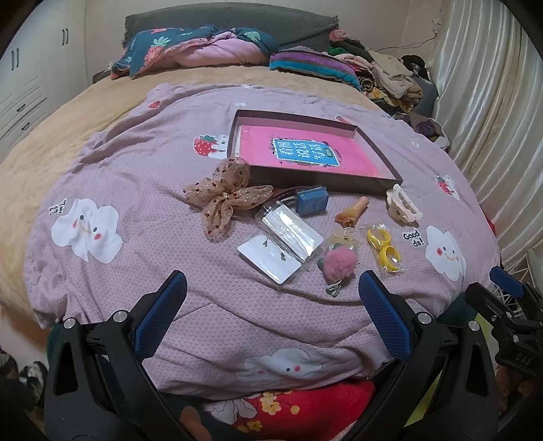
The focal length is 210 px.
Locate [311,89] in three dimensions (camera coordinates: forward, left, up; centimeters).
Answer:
(81.6, -18.1, 57.7)

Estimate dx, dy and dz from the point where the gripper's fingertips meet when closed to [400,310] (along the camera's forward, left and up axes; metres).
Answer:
(-0.059, -0.056, -0.006)

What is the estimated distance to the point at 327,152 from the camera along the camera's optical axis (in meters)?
0.40

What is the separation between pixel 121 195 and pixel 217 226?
0.17m

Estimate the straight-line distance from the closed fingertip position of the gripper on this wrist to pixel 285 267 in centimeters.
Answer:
9.1

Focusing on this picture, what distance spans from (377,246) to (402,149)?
16.24 inches

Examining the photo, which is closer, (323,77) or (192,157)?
(192,157)

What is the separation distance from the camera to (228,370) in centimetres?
17.3

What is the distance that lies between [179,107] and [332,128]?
40.6cm

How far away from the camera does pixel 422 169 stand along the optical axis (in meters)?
0.45

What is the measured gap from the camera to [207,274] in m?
0.21

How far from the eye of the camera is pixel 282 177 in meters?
0.29

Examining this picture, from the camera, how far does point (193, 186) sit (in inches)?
10.25

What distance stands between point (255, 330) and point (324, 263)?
0.337 feet

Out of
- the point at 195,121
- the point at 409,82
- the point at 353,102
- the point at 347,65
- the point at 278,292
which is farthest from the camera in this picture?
the point at 409,82

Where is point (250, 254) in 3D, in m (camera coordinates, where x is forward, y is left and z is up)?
(0.223, 0.022, -0.042)

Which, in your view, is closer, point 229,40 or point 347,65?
point 229,40

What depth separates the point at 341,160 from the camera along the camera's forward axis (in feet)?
1.29

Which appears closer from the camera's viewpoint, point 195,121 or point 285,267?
point 285,267

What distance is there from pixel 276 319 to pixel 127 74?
5.479 ft

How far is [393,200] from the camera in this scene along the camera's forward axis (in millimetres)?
303

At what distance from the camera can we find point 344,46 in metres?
1.35

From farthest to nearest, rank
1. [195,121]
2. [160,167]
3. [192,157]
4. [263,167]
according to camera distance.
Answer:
[195,121] > [192,157] > [160,167] > [263,167]

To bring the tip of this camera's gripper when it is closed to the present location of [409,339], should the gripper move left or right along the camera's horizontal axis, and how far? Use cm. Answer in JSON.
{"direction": "right", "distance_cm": 5.2}

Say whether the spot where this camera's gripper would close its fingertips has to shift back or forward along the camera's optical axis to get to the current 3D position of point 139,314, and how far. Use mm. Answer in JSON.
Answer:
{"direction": "back", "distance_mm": 66}

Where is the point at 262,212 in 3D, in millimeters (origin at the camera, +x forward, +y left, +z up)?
(257, 10, 5)

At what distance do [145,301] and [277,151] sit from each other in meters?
0.35
